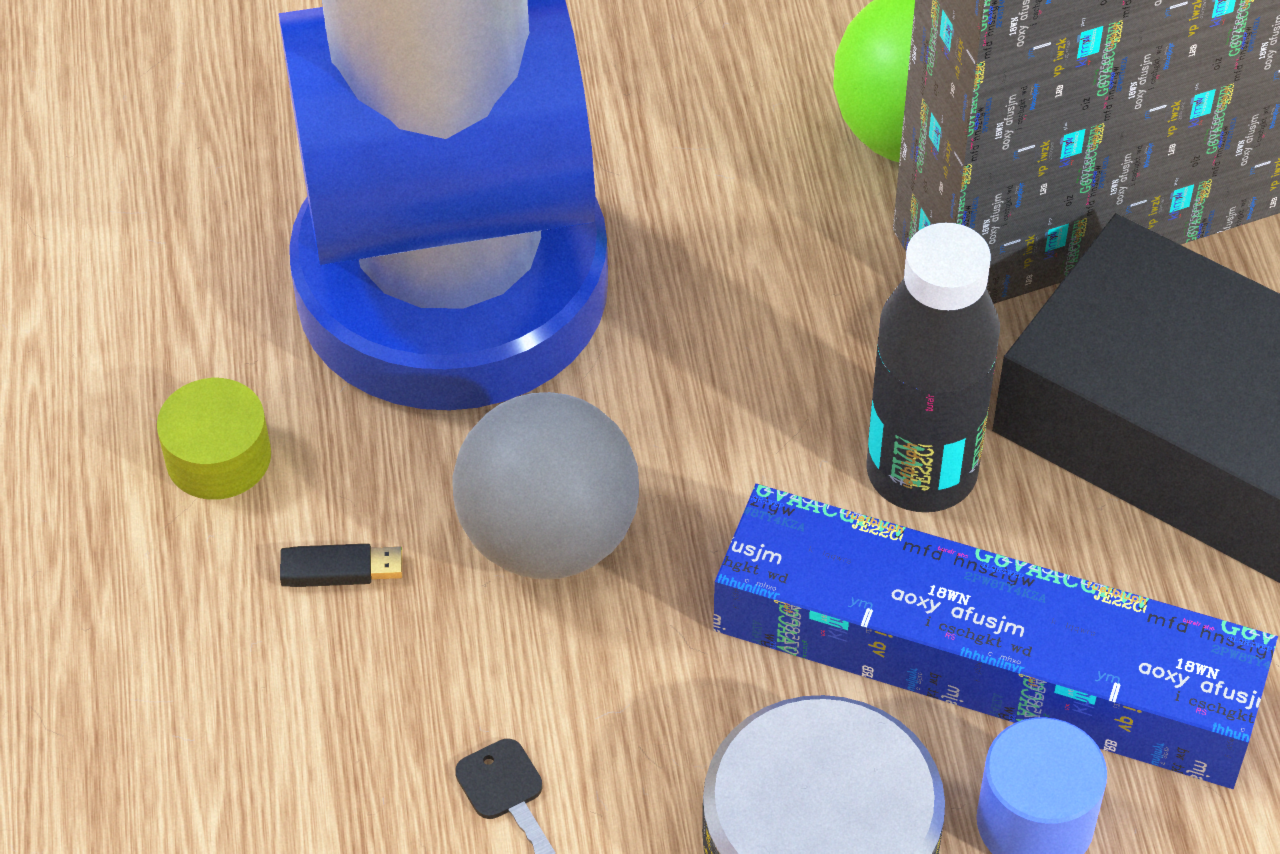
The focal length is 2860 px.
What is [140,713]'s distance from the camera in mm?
1065

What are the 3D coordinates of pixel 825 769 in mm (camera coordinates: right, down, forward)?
(65, 121, 1009)

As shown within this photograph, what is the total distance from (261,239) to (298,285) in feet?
0.211

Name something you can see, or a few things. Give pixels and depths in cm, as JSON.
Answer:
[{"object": "box", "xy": [993, 633], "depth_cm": 104.0}, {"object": "bottle", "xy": [934, 372], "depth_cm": 104.3}]

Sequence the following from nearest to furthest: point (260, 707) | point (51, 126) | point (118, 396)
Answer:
point (260, 707) < point (118, 396) < point (51, 126)

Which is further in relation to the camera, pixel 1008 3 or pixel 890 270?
pixel 890 270

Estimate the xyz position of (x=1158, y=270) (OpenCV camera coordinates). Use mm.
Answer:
(203, -61, 1121)

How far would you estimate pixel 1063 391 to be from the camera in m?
1.091

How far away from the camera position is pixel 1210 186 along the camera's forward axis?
1.168 m

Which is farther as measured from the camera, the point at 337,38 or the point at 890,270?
the point at 890,270

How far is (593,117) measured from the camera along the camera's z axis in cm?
123.9

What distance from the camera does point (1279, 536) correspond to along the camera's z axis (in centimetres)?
107.3

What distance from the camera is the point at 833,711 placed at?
3.354ft

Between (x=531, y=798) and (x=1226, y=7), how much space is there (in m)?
0.394

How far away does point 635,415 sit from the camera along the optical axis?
1.144m

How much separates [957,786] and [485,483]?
20.5 centimetres

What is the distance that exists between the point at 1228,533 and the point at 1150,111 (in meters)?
0.167

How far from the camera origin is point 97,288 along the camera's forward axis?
1.185 m
